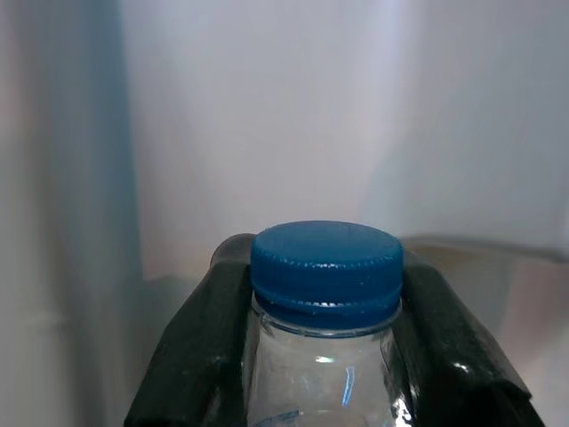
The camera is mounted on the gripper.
the bottle cap further than 11 centimetres from cam
Don't guess: give missing if it isn't shown.
Answer: No
Could you estimate how far pixel (220, 257) is from the camera? Report lengths in cm. Number only.
Answer: 8.1
Estimate the camera's range to pixel (251, 267). Report lengths in cm. Number only.
Answer: 6.9
